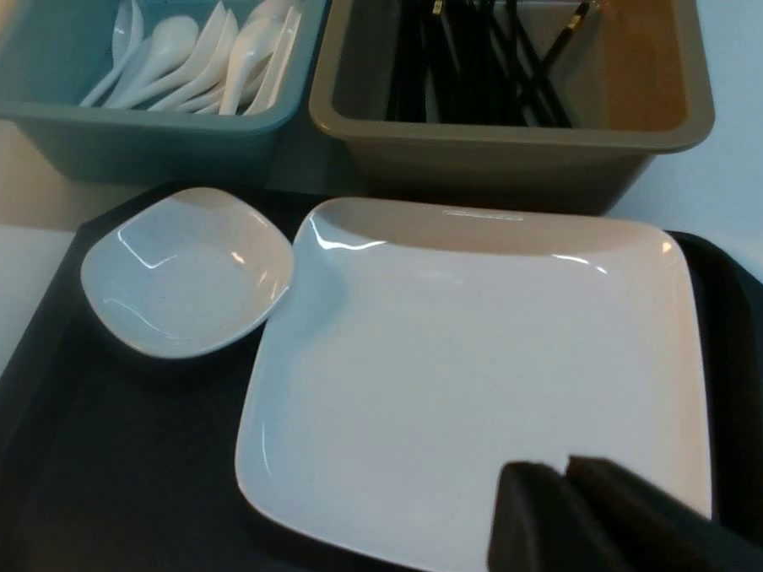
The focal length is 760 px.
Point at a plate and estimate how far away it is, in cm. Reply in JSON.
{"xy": [479, 344], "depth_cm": 45.8}
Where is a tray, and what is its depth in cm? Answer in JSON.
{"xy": [115, 524], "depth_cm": 42.1}
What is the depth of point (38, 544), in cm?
42.0
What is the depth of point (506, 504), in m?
0.101
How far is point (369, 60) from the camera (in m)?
0.562
